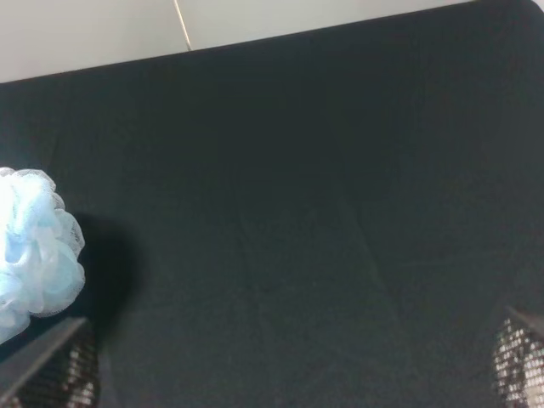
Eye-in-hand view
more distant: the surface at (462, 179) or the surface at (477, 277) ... The surface at (462, 179)
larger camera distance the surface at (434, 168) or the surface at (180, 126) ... The surface at (180, 126)
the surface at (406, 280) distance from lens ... 41.6 centimeters
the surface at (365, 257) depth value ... 43.4 centimeters
